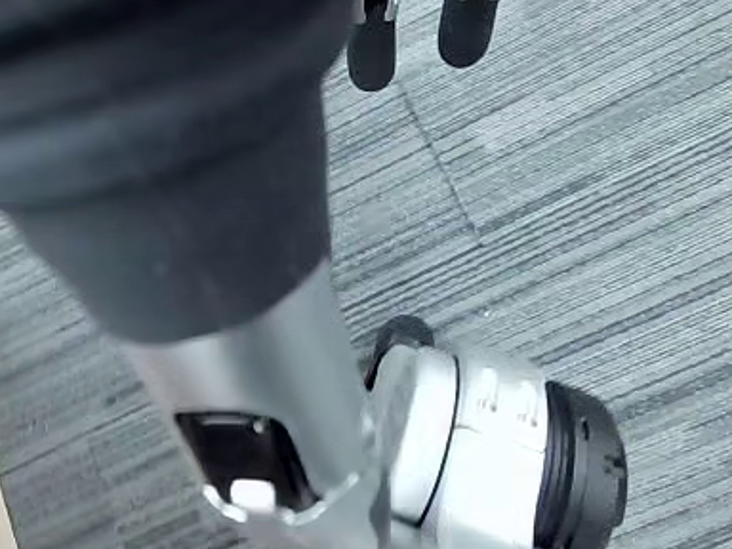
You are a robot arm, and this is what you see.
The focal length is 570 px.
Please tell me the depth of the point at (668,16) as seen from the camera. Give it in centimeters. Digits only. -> 59.7
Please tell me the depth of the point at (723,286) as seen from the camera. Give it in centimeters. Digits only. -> 58.2
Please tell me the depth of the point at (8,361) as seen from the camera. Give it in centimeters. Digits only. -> 61.9
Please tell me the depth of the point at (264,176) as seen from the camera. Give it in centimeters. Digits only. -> 6.3
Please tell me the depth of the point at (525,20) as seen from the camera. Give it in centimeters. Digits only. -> 60.7
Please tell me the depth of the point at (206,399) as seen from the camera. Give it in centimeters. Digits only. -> 8.0
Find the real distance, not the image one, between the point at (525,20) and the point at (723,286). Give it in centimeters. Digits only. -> 31.7
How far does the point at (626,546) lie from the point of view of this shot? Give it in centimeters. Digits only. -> 57.3
